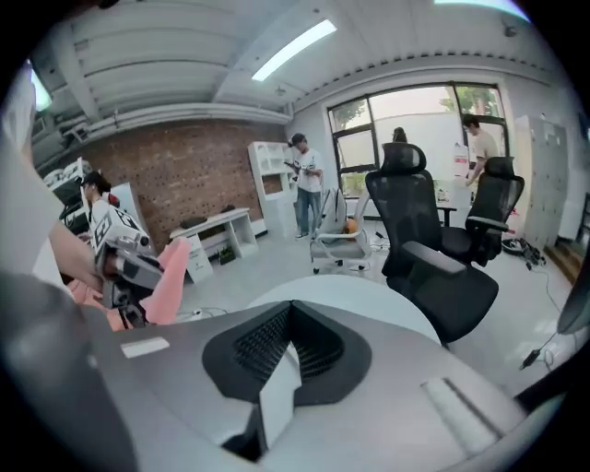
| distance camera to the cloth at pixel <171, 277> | 127mm. |
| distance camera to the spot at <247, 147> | 2577mm. |
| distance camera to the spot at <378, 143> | 2335mm. |
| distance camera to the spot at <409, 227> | 643mm. |
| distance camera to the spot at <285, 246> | 2445mm. |
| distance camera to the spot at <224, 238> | 2364mm. |
